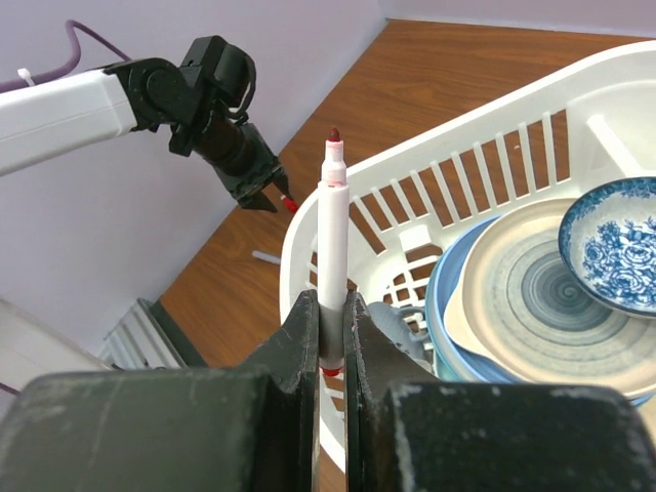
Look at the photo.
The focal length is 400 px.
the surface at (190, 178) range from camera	705 millimetres.
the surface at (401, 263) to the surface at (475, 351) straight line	183 millimetres.
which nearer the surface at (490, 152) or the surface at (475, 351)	The surface at (475, 351).
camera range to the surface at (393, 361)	84 millimetres.
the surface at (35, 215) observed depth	576 millimetres.
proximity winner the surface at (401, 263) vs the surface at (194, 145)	The surface at (194, 145).
